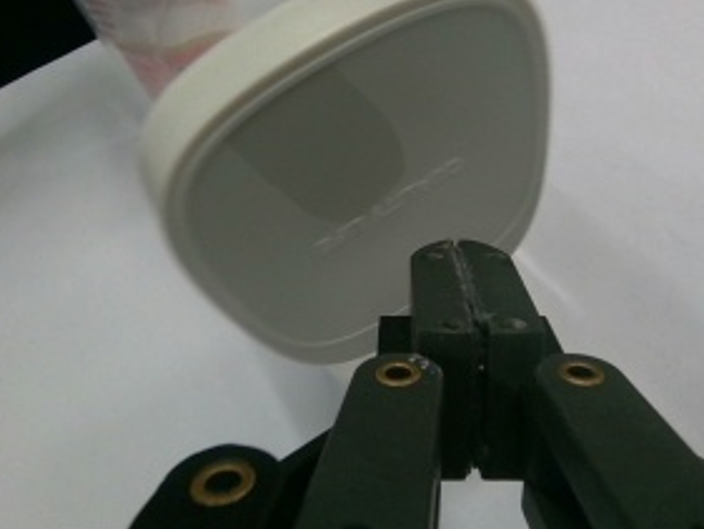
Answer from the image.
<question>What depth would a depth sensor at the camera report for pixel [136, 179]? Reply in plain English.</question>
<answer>I'd estimate 38 cm.</answer>
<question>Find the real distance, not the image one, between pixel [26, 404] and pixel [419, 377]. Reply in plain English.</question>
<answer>It comes to 29 cm.</answer>
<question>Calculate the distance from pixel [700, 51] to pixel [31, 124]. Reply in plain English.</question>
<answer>About 49 cm, straight-line.</answer>
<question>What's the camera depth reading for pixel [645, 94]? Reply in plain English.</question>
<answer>28 cm or so.</answer>
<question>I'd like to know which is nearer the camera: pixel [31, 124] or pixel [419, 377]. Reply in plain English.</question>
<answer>Pixel [419, 377], I think.</answer>
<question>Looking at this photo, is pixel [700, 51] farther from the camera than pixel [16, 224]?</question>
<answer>No</answer>
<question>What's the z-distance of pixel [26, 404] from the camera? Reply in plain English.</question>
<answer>Its depth is about 30 cm.</answer>
